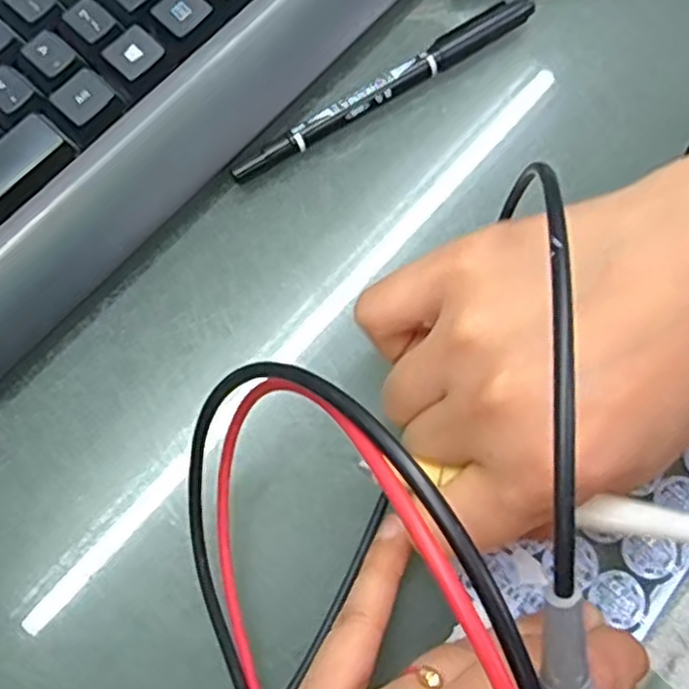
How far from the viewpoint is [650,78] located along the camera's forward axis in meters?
0.307

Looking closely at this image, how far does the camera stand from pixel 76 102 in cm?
25.5

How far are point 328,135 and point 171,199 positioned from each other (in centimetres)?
6.5

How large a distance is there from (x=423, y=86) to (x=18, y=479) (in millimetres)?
209

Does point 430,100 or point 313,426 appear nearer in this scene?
point 313,426

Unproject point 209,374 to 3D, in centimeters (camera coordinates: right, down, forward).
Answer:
(-4.8, 1.1, 26.2)

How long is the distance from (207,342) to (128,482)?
0.181 feet

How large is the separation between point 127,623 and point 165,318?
103 millimetres

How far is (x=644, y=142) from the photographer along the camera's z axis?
0.985ft

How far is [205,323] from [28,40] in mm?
114

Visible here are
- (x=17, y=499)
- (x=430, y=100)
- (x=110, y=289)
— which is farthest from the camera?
(x=430, y=100)

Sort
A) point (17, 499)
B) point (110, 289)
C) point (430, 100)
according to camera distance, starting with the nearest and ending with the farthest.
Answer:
point (17, 499), point (110, 289), point (430, 100)

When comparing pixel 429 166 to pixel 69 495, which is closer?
pixel 69 495

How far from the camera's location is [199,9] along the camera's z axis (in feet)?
0.883

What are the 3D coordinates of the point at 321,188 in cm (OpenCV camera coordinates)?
(-0.9, -5.9, 28.3)

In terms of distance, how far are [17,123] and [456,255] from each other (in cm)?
15.5

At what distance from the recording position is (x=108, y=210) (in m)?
0.269

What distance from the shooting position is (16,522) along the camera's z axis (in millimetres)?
242

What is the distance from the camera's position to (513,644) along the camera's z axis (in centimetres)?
13.0

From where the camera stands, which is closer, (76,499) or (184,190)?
(76,499)

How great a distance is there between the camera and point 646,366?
7.54 inches

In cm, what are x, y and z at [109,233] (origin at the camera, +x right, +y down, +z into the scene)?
(-8.5, -4.0, 27.0)

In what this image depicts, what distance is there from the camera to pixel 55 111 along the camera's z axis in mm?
255
